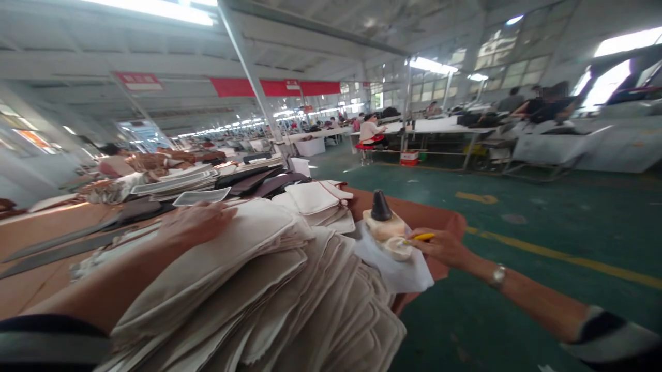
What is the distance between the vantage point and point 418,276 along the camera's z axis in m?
0.419

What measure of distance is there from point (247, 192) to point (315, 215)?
66.8 cm

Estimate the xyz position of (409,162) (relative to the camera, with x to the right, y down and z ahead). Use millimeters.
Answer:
(1544, -688, 3267)

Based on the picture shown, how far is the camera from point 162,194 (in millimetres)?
1206

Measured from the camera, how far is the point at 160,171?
146.8 centimetres

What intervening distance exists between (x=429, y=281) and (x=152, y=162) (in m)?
2.220

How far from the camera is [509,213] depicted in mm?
1596

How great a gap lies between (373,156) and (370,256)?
12.676 feet

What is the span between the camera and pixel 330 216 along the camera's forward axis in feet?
2.088

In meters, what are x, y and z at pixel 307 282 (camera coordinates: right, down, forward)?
(-0.047, 0.236, 0.306)

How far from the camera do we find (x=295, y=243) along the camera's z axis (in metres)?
0.370

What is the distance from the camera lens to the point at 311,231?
0.414 meters

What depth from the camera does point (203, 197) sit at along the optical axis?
1.135 metres

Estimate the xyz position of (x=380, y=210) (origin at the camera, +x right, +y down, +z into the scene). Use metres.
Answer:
(0.147, 0.093, 0.501)

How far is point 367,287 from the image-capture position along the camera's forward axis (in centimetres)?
35.1

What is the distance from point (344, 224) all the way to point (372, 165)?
3.472 metres
